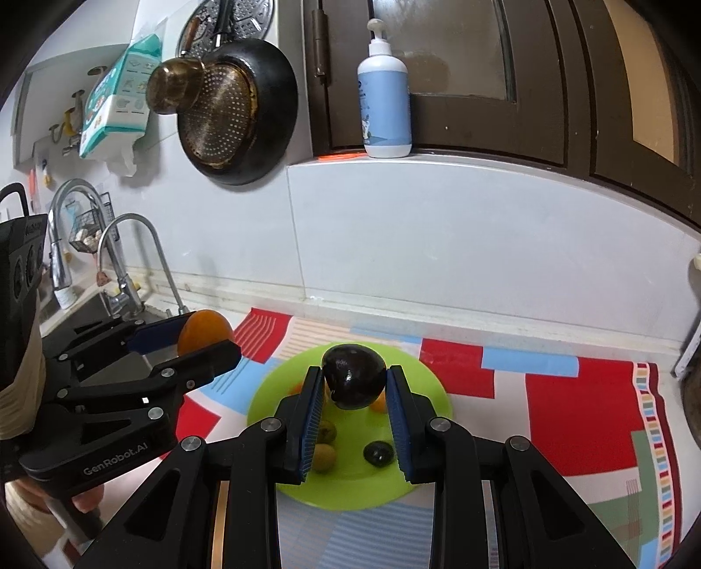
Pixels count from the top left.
(1) To carry something from the orange at (205, 335) over to the dark plum at (354, 382), which direction in the camera image does the arm travel, left or right?
Solution: Right.
(2) Knock the dark plum at (354, 382) into the orange at (205, 335): which way does the orange at (205, 335) go on camera, right or left?
Solution: Left.
(3) Would the small dark fruit at (378, 453) need a longer hook than the orange at (205, 335) to pull it in to the camera?
Solution: Yes.
